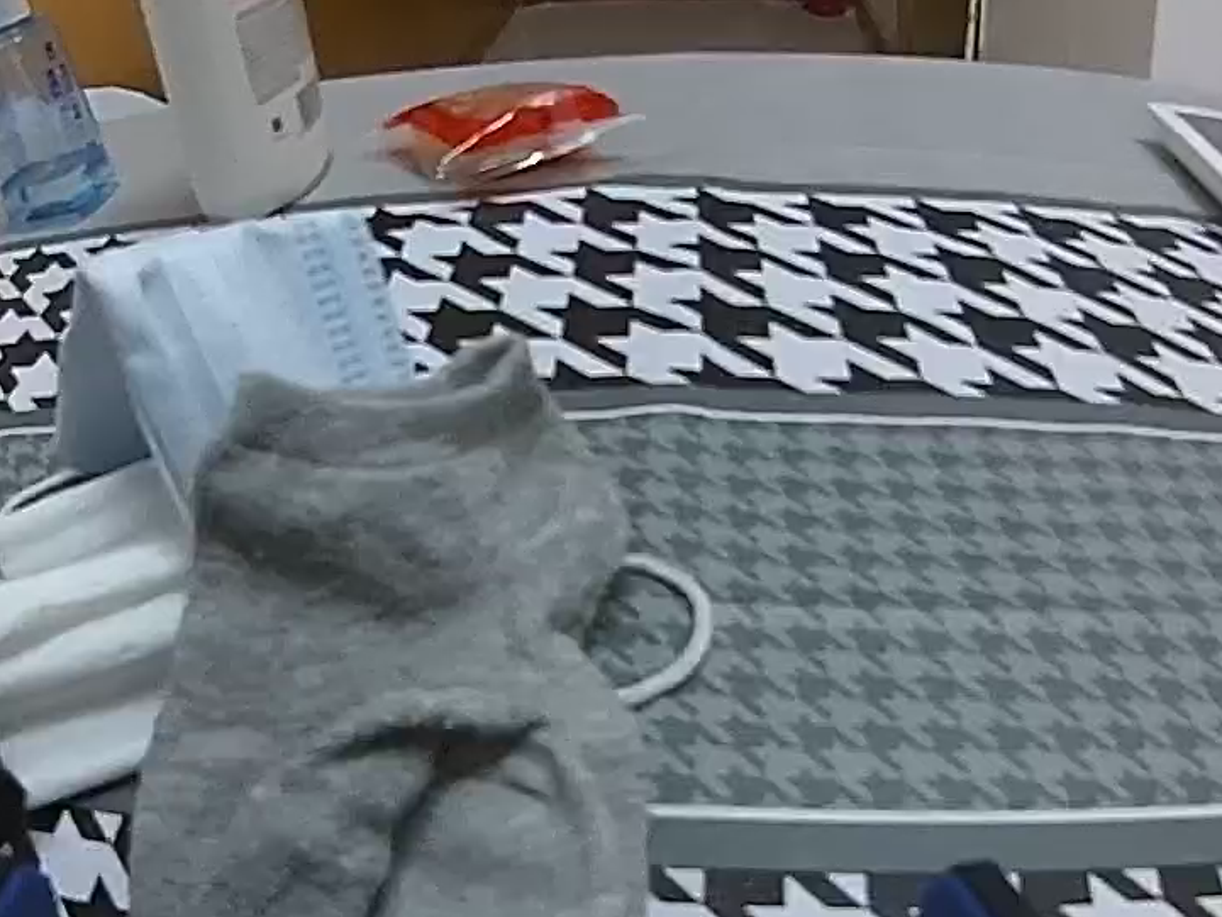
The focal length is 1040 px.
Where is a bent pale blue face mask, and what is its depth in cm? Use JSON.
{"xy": [229, 339], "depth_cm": 16.3}
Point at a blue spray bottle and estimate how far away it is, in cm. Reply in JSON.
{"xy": [24, 92], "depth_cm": 35.4}
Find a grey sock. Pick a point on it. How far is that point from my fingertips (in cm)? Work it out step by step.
Where the fingertips would meet: at (493, 853), depth ≈ 12.9 cm
Grey sock: at (388, 717), depth ≈ 13.1 cm
Ahead = object depth − fingertip depth = 13.1 − 12.9 = 0.2 cm
Right of the fingertips ≈ -1.3 cm
Down from the fingertips ≈ -1.7 cm
Total distance = √(ahead² + right² + down²) = √(0.2² + (-1.3)² + (-1.7)²) = 2.1 cm
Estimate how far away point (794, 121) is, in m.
0.359
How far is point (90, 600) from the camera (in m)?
0.170
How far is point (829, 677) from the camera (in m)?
0.171
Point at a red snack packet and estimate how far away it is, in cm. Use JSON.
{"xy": [509, 127], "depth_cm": 32.2}
